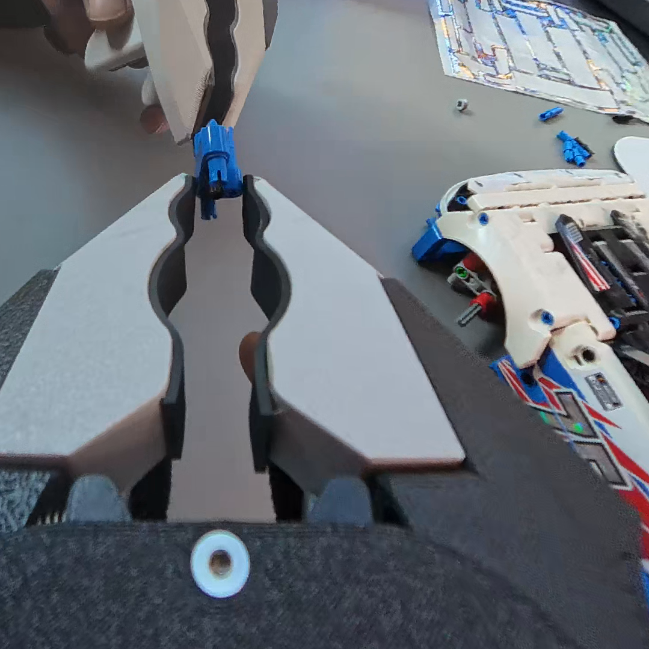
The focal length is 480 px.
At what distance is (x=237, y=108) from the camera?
154 millimetres

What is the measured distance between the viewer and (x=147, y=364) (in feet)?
0.245

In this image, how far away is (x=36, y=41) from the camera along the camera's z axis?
0.234m

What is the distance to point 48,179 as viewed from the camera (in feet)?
0.663

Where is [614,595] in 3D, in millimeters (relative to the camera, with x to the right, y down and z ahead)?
(28, 27, 65)

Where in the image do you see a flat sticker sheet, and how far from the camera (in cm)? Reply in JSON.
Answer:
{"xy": [533, 47], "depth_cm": 41.5}

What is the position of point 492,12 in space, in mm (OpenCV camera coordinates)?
(147, -279, 423)

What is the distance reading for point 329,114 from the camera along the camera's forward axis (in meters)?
0.293

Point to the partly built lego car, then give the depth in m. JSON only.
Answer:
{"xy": [621, 366], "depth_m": 0.209}

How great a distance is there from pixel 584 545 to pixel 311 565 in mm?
32

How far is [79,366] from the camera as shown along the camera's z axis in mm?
72

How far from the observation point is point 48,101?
0.219 m

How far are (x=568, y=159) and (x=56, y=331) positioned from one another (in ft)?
1.176

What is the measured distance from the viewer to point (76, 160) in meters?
0.212
